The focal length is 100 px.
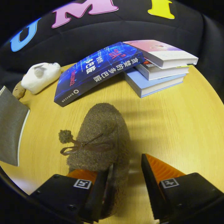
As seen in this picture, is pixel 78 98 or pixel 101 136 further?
pixel 78 98

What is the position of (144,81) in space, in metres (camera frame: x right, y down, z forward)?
(0.078, -0.088, 0.230)

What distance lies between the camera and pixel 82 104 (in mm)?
274

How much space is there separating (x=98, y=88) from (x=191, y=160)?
321 mm

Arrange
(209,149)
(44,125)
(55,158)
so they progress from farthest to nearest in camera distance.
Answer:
(44,125) > (55,158) > (209,149)

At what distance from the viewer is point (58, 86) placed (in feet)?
0.940

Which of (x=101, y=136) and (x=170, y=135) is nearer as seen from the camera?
(x=101, y=136)

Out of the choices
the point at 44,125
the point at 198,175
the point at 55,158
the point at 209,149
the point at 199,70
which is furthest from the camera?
the point at 199,70

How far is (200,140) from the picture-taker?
150 millimetres

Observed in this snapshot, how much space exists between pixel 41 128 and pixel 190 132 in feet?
1.311

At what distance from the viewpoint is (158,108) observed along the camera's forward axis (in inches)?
8.61

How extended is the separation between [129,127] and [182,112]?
0.438 feet

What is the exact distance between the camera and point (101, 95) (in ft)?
0.913

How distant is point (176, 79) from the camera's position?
9.30 inches

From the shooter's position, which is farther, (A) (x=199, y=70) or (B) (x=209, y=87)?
(A) (x=199, y=70)

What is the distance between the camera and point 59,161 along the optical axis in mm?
190

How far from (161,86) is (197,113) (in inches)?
4.94

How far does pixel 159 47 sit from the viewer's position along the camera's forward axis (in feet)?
0.774

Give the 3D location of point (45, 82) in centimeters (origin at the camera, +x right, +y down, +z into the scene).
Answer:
(-28.3, -14.0, 34.3)

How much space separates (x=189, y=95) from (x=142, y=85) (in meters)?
0.143

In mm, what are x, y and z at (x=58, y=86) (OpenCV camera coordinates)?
(-173, -94, 288)

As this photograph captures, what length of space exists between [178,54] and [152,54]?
92mm

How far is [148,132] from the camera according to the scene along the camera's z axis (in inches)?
7.60
